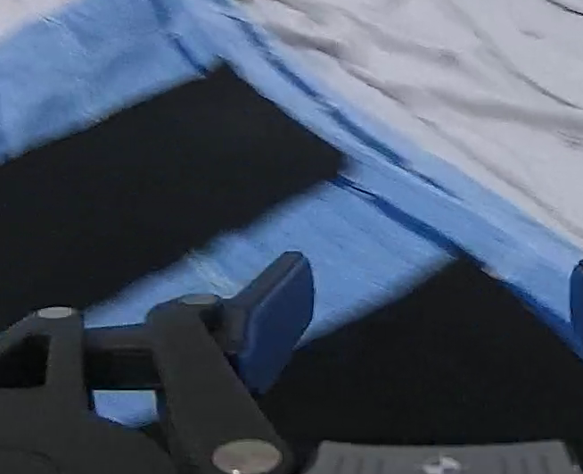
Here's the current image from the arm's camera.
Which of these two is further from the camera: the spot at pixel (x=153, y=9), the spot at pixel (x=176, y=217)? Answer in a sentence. The spot at pixel (x=153, y=9) is farther.
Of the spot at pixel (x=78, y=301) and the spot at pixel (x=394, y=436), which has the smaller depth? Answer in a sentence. I'd say the spot at pixel (x=394, y=436).
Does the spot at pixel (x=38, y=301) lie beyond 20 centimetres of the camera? yes
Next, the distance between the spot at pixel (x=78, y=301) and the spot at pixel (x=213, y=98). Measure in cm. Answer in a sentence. I get 21.0 centimetres.
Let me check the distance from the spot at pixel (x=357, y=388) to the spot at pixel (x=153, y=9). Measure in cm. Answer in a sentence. I get 46.4 centimetres.
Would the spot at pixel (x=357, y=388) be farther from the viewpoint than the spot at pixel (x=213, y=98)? no
